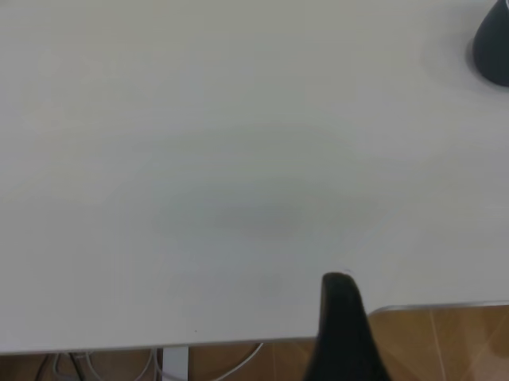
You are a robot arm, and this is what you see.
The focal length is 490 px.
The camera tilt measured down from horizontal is 65°.
